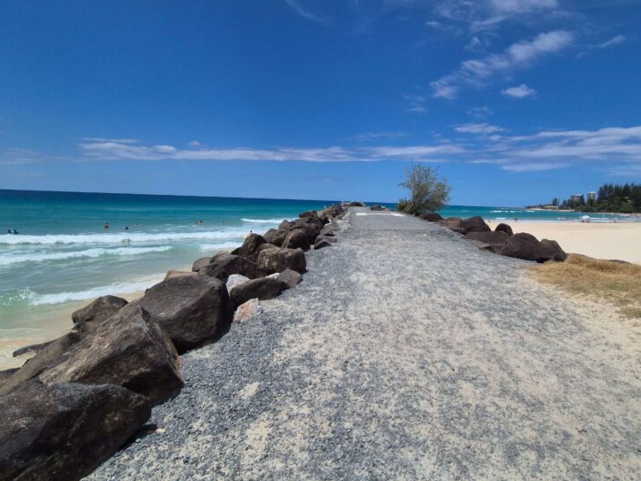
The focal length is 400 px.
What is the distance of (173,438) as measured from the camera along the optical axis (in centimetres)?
339

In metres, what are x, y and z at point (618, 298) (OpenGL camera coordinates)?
(5.24, -1.04, -6.63)

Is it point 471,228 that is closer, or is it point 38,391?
point 38,391

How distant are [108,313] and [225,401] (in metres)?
3.81

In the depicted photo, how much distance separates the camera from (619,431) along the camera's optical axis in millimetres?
3245

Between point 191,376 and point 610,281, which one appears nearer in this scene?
point 191,376

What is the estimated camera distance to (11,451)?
2.71m

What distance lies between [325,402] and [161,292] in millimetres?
2929

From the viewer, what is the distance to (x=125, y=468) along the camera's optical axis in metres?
3.07

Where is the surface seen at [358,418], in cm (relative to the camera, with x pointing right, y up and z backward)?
(35, -153, -351)

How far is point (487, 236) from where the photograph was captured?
14.1 metres

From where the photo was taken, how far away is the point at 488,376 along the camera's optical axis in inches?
164

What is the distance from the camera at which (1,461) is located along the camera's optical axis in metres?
2.66

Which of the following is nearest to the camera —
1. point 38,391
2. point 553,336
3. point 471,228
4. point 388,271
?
point 38,391

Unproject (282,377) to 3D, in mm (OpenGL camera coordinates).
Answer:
(-365, -1402, -4235)

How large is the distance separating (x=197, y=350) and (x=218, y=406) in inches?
55.3

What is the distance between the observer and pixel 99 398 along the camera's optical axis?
3167 millimetres

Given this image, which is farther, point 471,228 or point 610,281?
point 471,228

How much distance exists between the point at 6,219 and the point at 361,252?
45313mm

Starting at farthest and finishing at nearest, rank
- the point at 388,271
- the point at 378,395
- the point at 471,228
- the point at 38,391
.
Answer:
1. the point at 471,228
2. the point at 388,271
3. the point at 378,395
4. the point at 38,391

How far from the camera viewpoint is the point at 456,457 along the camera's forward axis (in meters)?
3.01

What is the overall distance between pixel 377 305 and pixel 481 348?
1.96 metres

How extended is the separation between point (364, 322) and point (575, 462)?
3109 mm
